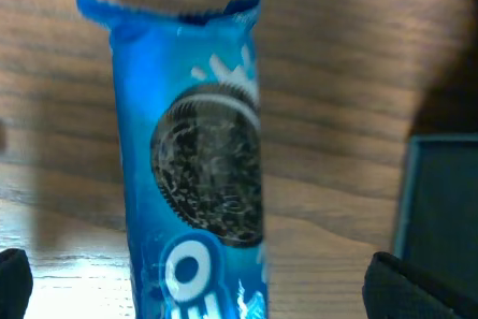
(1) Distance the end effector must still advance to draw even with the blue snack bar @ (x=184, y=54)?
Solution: Still 1.9 centimeters.
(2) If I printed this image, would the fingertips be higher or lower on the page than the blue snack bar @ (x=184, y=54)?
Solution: The fingertips are lower in the image.
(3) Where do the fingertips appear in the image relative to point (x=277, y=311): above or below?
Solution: The fingertips appear above point (x=277, y=311) in the image.
